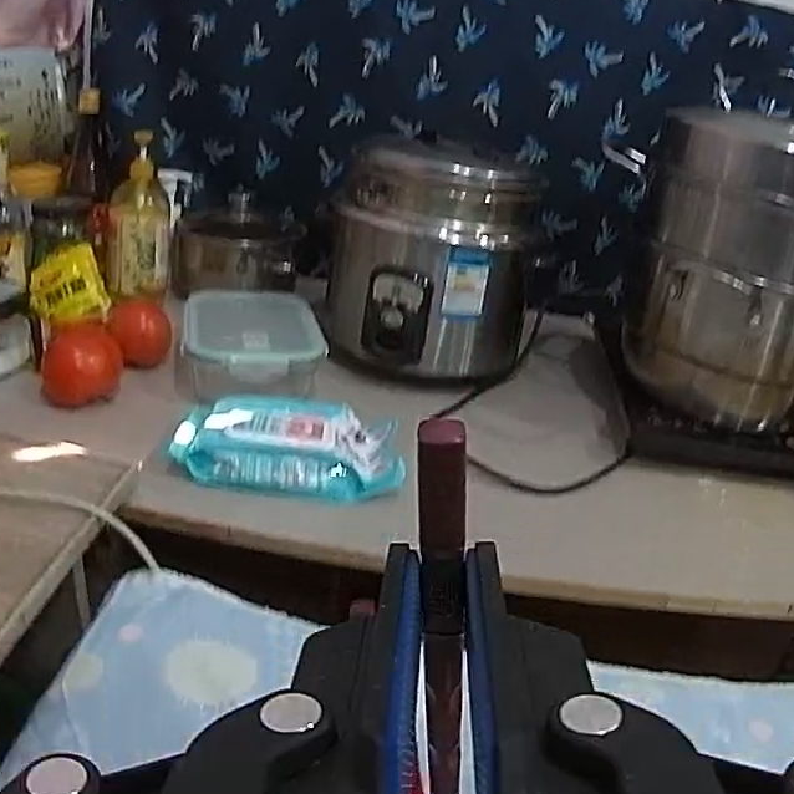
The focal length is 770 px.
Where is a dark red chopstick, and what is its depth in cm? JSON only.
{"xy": [441, 529], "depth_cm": 11.8}
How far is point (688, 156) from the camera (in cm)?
74.3
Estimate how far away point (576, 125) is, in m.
1.030
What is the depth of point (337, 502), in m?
0.644
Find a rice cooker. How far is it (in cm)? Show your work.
Pixel: (434, 280)
Edges: (412, 380), (448, 149)
Apparent size = √((448 - 412)² + (380 - 149)²) = 234 px
Real size ≈ 25.7 cm
Depth = focal length × real size / apparent size = 770 × 25.7 / 234 = 84.6 cm
